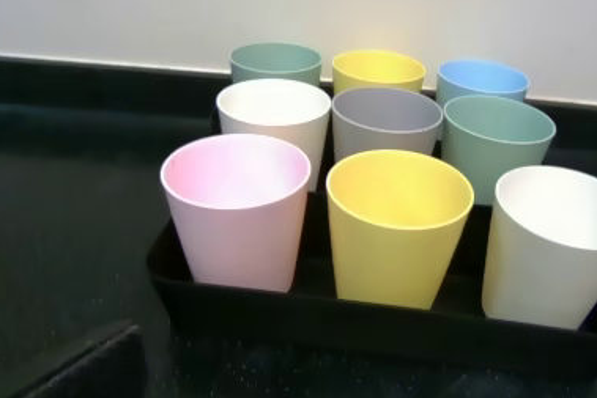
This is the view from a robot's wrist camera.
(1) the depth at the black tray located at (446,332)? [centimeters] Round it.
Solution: Approximately 25 centimeters.
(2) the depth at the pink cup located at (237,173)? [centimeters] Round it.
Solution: Approximately 30 centimeters.
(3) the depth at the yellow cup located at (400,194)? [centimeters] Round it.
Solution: Approximately 30 centimeters.
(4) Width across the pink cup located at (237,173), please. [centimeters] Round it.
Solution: Approximately 7 centimeters.
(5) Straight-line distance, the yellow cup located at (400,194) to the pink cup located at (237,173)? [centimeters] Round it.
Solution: Approximately 10 centimeters.
